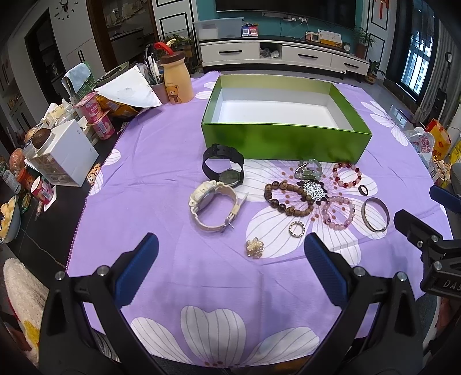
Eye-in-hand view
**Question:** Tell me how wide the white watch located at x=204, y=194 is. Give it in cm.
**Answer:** 6.1 centimetres.

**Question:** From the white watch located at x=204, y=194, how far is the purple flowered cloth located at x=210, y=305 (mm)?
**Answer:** 135 millimetres.

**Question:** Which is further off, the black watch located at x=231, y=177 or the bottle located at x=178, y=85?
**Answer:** The bottle.

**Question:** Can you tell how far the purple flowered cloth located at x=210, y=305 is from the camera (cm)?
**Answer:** 16.8 centimetres.

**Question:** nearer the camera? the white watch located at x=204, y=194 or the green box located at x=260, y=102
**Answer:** The white watch.

